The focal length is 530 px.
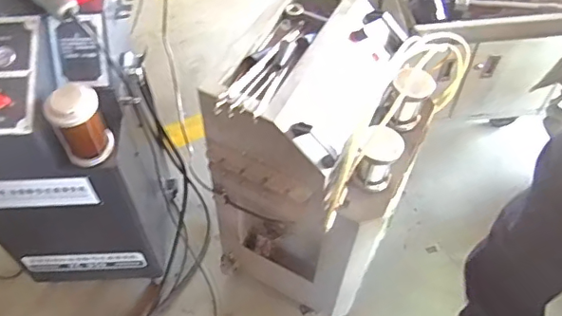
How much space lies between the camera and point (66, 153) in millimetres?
1106

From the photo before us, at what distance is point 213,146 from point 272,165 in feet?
0.456

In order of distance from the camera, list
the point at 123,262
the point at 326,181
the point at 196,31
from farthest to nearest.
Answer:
1. the point at 196,31
2. the point at 123,262
3. the point at 326,181

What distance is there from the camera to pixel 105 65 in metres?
1.121

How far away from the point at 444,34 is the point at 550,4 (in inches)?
12.54

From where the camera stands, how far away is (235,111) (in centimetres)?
97.7

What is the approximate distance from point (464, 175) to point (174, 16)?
1524mm

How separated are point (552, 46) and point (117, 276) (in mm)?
1474

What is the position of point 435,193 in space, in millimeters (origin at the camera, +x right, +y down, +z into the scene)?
(540, 121, 1933)

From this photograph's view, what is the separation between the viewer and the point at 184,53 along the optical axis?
7.631 ft

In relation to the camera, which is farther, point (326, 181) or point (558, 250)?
point (326, 181)

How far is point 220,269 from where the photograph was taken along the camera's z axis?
5.584ft

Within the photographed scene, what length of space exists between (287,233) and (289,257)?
0.116m

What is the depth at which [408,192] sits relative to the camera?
6.253 feet

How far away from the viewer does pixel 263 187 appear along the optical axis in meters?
1.104

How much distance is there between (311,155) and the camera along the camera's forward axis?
39.65 inches

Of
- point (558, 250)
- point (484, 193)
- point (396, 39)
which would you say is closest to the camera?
point (558, 250)

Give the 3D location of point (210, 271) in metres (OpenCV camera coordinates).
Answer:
(-0.234, 0.372, 1.756)

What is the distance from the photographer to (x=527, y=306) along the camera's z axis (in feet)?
2.197

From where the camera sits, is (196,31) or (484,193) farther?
(196,31)

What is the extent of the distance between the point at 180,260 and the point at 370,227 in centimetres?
84.2

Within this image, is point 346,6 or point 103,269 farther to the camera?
point 103,269

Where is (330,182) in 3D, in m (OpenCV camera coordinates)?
(0.096, 0.047, 1.055)
